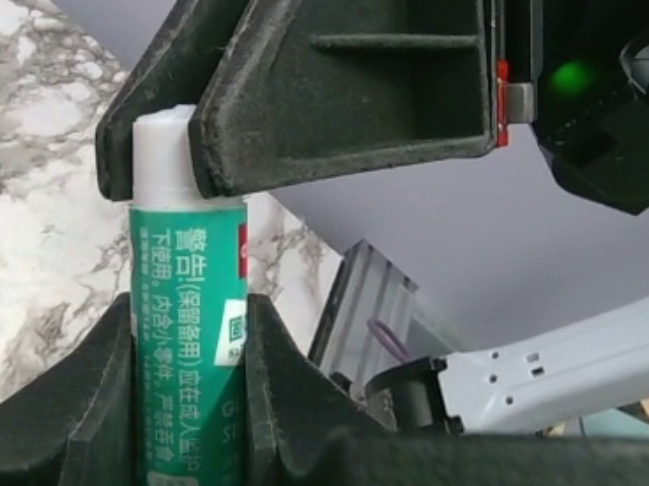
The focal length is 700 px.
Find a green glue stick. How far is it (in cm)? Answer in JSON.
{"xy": [190, 239], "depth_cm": 10.8}
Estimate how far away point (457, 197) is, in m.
0.75
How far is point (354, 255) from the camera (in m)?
0.81
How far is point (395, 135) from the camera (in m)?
0.15
